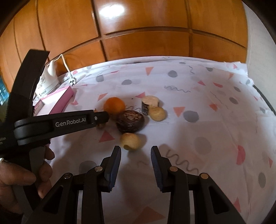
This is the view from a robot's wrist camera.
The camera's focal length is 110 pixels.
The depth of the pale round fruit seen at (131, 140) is 13.6 cm.
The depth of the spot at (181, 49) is 35.2 cm.
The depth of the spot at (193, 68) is 26.6 cm.
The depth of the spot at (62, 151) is 15.2 cm.
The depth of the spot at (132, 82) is 29.0 cm.
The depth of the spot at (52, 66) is 34.6 cm.
